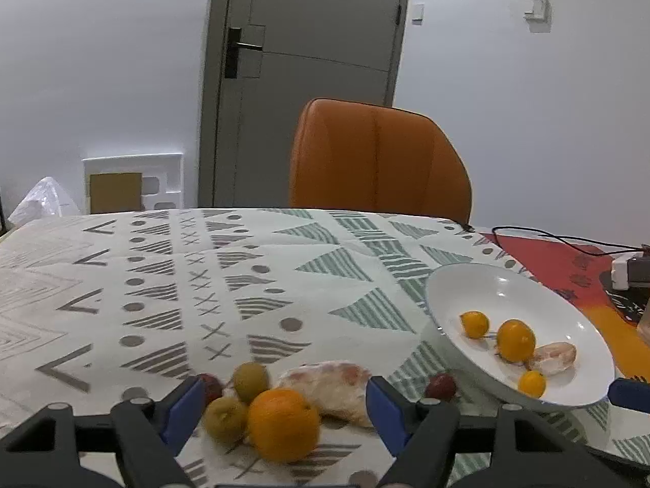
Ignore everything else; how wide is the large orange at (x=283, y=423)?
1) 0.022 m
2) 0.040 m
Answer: 2
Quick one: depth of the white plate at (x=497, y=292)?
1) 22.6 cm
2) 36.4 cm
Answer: 2
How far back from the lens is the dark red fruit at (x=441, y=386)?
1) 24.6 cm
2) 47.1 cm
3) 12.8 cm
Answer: 1
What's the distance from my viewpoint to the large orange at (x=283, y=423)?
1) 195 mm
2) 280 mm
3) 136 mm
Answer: 1
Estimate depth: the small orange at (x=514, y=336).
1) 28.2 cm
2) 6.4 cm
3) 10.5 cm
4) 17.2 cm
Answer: 1
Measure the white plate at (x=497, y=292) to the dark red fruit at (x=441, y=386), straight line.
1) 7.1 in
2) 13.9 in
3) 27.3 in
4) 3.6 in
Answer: 1
